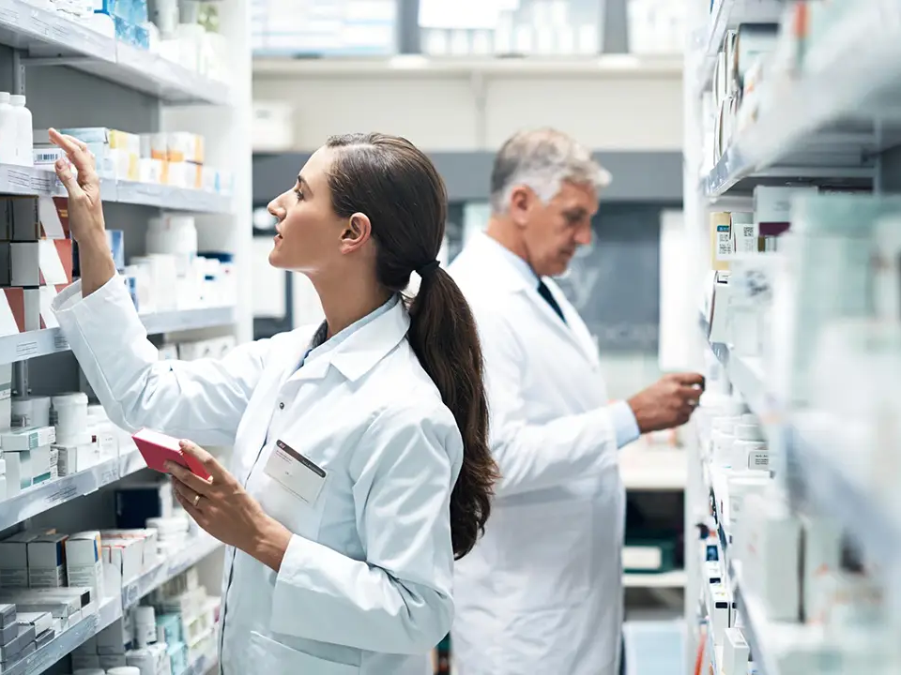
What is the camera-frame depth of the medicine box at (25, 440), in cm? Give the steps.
Opposite edges: (1, 441), (55, 437)
Physical span across the view: about 10.7 cm
Span in the image = sqrt((55 - 1)^2 + (441 - 437)^2) = 54 px
Focal length: about 1100 px
Depth = focal length * physical span / span in the image = 1100 * 10.7 / 54 = 218.0 cm
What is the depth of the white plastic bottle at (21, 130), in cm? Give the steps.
Opposite edges: (19, 94), (26, 165)
Physical span across the view: about 14.1 cm
Span in the image = sqrt((26 - 19)^2 + (165 - 94)^2) = 71 px
Depth = focal length * physical span / span in the image = 1100 * 14.1 / 71 = 218.5 cm
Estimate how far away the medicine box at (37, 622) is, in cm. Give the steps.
Opposite edges: (16, 621), (53, 621)
Physical span across the view: about 7.4 cm
Span in the image = 53 - 16 = 37 px
Depth = focal length * physical span / span in the image = 1100 * 7.4 / 37 = 220.0 cm
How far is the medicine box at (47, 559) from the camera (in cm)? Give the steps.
Opposite edges: (47, 534), (47, 587)
Physical span across the view: about 11.8 cm
Span in the image = 587 - 534 = 53 px
Depth = focal length * physical span / span in the image = 1100 * 11.8 / 53 = 244.9 cm
